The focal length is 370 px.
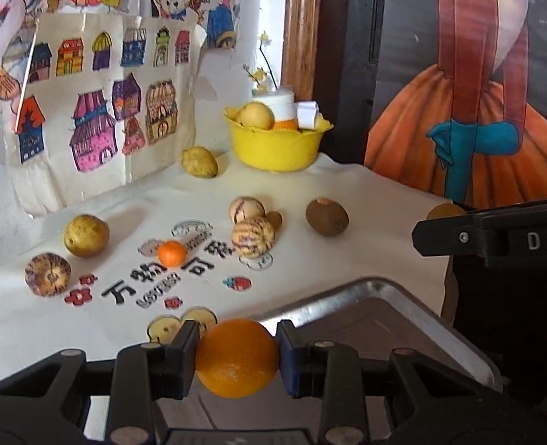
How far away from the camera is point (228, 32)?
0.674 meters

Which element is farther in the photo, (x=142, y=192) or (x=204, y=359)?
(x=142, y=192)

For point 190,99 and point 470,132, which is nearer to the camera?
point 190,99

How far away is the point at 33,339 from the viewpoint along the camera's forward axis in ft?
0.951

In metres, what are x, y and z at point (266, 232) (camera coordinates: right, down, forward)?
(-0.009, 0.012, 0.447)

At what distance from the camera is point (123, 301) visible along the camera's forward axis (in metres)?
0.362

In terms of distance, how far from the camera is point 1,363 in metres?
0.255

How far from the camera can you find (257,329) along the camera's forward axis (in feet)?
0.446

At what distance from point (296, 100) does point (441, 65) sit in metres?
0.405

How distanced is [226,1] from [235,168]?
0.348 metres

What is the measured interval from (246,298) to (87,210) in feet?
0.928

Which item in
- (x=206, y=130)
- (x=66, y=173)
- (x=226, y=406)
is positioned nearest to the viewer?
(x=226, y=406)

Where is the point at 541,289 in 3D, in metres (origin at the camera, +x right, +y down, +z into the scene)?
(0.840, 0.191, 0.902)

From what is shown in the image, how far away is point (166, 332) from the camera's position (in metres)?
0.333

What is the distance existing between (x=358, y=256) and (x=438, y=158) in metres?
0.587

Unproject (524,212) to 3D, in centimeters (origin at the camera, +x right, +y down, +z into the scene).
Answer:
(8.5, -0.4, 10.2)

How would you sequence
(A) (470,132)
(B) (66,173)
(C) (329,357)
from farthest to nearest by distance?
(A) (470,132) → (B) (66,173) → (C) (329,357)

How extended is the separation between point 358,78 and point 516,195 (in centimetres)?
53.8

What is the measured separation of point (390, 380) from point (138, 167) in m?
0.546

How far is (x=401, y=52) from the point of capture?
846mm

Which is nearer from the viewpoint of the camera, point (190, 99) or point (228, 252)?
point (228, 252)

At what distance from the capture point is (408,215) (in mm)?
625

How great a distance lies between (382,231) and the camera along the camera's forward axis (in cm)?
55.7
